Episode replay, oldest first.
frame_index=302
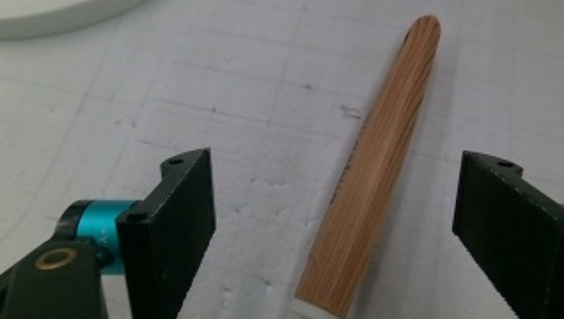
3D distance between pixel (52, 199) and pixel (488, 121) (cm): 17.3
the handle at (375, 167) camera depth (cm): 12.4
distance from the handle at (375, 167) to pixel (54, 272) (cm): 9.2
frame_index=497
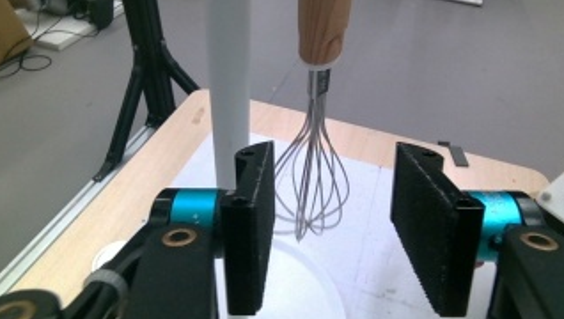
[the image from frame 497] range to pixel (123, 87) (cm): 165.7
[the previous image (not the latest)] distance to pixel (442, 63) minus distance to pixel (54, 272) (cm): 10.0
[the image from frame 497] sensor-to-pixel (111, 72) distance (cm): 173.7
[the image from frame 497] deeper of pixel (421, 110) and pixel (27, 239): pixel (421, 110)
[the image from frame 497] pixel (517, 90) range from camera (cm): 189.8
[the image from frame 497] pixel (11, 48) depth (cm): 170.8
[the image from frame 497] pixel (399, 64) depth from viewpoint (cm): 200.8
